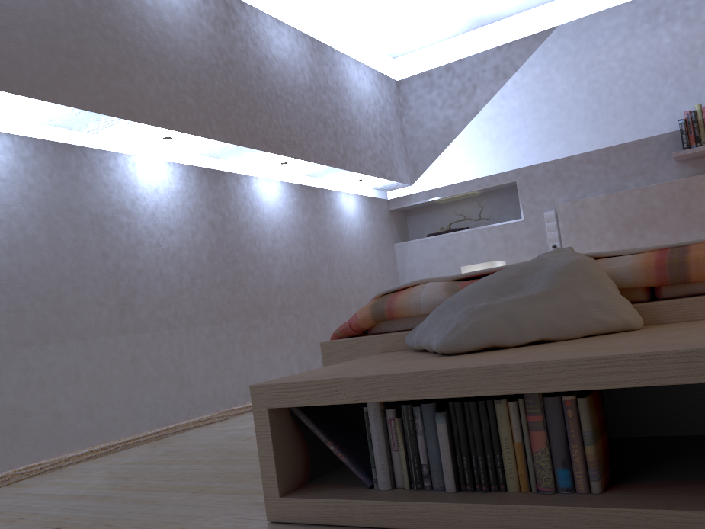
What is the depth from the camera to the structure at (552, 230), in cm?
468.6
